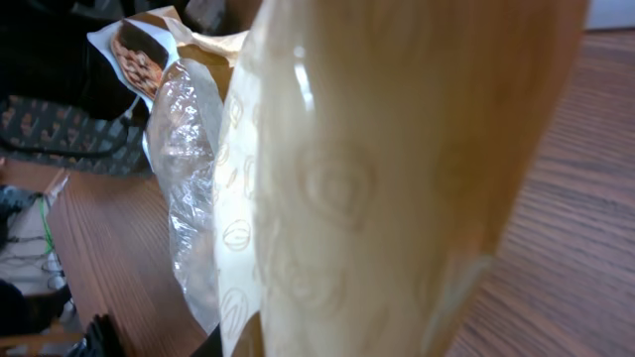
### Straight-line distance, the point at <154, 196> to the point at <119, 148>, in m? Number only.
0.096

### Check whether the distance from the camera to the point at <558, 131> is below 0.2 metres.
no

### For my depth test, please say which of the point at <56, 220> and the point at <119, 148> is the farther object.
point at <56, 220>

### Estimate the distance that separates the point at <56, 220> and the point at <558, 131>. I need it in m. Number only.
0.919

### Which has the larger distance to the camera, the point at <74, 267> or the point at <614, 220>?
point at <74, 267>

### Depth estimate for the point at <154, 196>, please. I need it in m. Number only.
0.540

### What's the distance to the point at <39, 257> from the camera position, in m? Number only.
2.164

